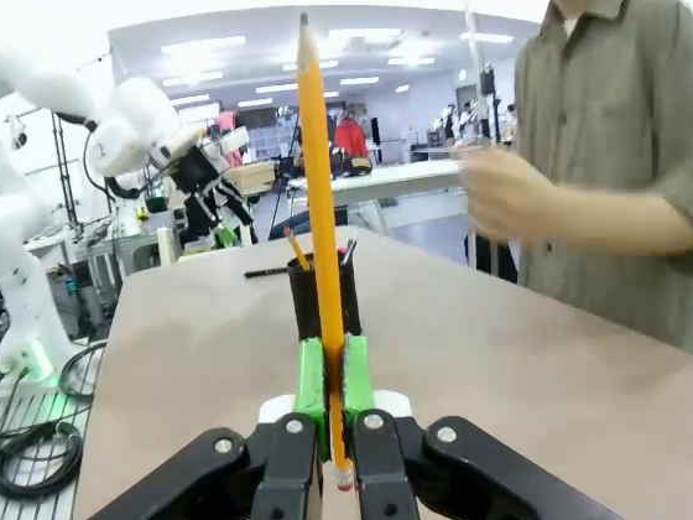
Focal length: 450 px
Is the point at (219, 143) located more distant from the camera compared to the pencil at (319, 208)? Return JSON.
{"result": true}

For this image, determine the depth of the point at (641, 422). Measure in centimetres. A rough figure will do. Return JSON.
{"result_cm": 30}

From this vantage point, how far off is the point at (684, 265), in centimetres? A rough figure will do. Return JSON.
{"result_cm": 42}

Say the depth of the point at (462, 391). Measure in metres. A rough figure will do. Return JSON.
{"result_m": 0.41}

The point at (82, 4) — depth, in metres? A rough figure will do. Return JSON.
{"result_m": 2.88}

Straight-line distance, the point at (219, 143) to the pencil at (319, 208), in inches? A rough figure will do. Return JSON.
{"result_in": 24}

